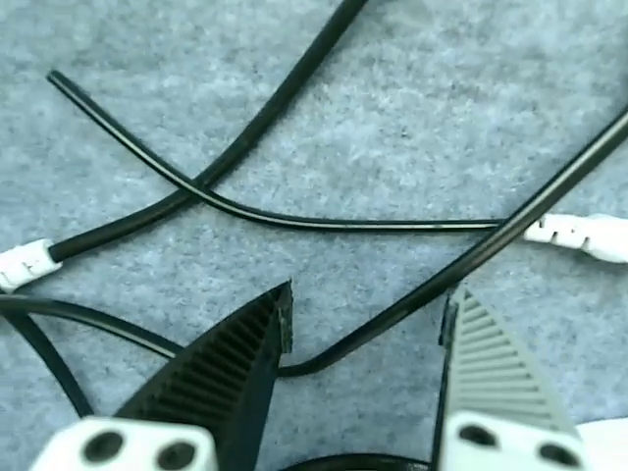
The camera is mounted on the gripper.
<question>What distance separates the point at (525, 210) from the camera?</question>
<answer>Its depth is about 109 mm.</answer>
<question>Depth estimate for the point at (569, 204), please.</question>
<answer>Roughly 119 mm from the viewpoint.</answer>
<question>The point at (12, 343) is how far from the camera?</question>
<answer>Its depth is about 143 mm.</answer>
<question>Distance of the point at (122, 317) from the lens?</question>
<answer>137 mm from the camera.</answer>
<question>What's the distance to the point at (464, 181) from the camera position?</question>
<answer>Roughly 117 mm from the viewpoint.</answer>
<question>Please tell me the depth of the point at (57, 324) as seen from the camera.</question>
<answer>Roughly 139 mm from the viewpoint.</answer>
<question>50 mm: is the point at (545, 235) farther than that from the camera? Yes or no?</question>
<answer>yes</answer>
